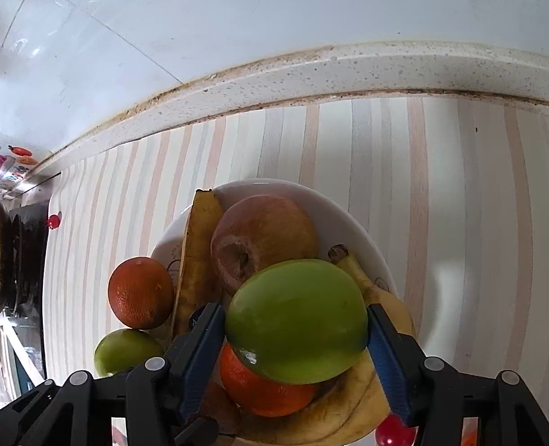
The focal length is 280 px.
> Compared with the tangerine near column 263, row 390, is the green apple near column 295, row 321 farther from the camera?
a) Yes b) No
b
> If you stretched a string from the tangerine near column 263, row 390 straight to the wall ledge near column 340, row 70, how long would it be?
a) 22.1 centimetres b) 4.6 centimetres c) 10.0 centimetres
a
> Along the viewing direction, how far away is the wall ledge near column 340, row 70?
a) 35.4 centimetres b) 67.3 centimetres c) 18.7 centimetres d) 127.7 centimetres
c
> Distance of pixel column 351, row 74 from camera < 13 centimetres?
a) Yes b) No
b
> Ranking pixel column 520, row 261 and pixel column 100, row 240 by distance from the camera, which comes out farther?
a) pixel column 520, row 261 b) pixel column 100, row 240
b
> Depth of pixel column 103, row 185 from the viewer?
a) 60.1 centimetres b) 35.2 centimetres
b
> Distance of pixel column 268, row 113 from the lens?
a) 12.2 centimetres b) 24.1 centimetres
b
